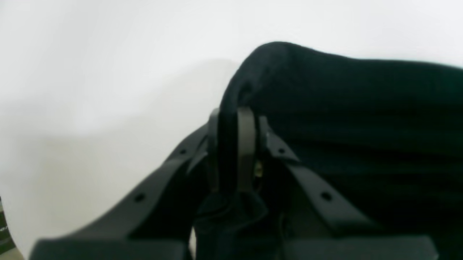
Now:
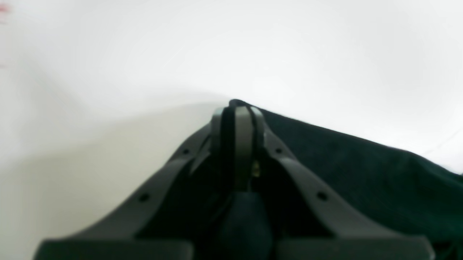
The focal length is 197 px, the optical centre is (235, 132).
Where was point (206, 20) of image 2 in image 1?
out of view
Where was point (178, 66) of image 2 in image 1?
out of view
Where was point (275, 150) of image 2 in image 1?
on the gripper
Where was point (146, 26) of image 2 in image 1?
out of view
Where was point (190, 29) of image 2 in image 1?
out of view
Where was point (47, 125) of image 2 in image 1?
out of view
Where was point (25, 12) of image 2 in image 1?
out of view
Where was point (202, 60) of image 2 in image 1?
out of view
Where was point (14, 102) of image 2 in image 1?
out of view
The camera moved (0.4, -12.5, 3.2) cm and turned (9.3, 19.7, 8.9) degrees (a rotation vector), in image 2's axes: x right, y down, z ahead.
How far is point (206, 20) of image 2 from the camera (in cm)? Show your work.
In image 1: out of view, so can't triangulate
Depth by eye ~ 14.9 cm
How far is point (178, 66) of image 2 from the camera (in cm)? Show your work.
In image 1: out of view, so can't triangulate
Depth by eye ~ 14.4 cm
